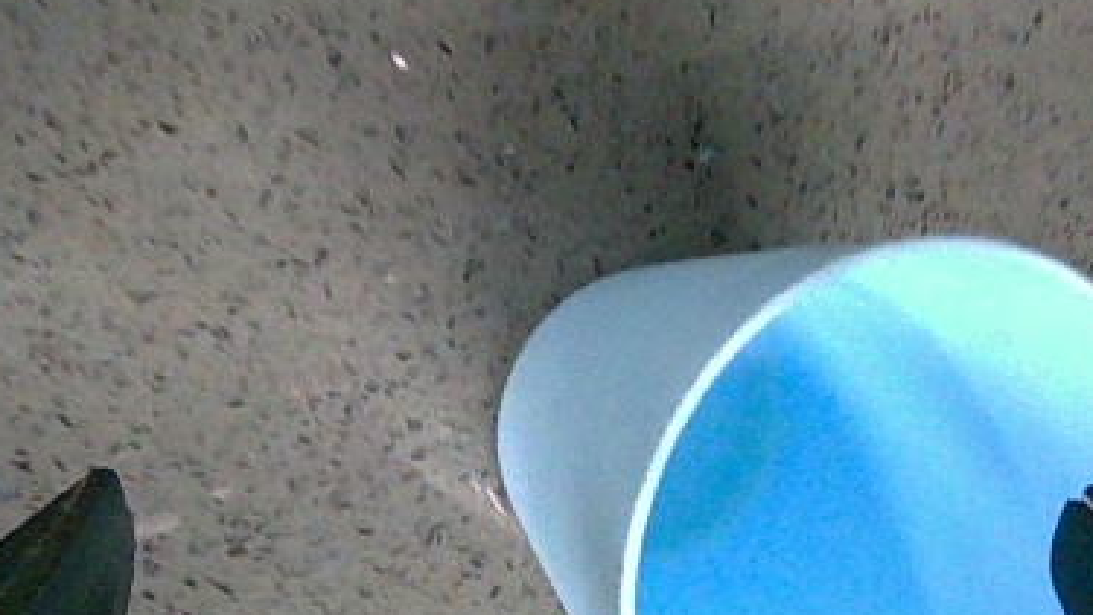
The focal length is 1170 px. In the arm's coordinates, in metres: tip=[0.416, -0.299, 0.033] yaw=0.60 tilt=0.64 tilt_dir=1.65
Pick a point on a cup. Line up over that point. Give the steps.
Cup: at (794, 464)
Spot straight below the gripper: (318, 411)
Error right in the picture ~ 0.079 m
Error up in the picture ~ -0.008 m
Picture right, in the arm's axes = (cos(yaw), sin(yaw)) = (cos(0.60), sin(0.60)) = (0.825, 0.565)
Picture up, in the arm's axes = (-sin(yaw), cos(yaw)) = (-0.565, 0.825)
Move = error right * picture right + error up * picture up = 0.079 * (0.825, 0.565) + (-0.008) * (-0.565, 0.825) = (0.070, 0.038) m
New position = tip + move = (0.416, -0.299) + (0.070, 0.038) = (0.486, -0.261) m
Length of the move = sqrt(0.070**2 + 0.038**2) = 0.080 m
Lined up already (within 0.02 m)? 0.080 >= 0.02, so no
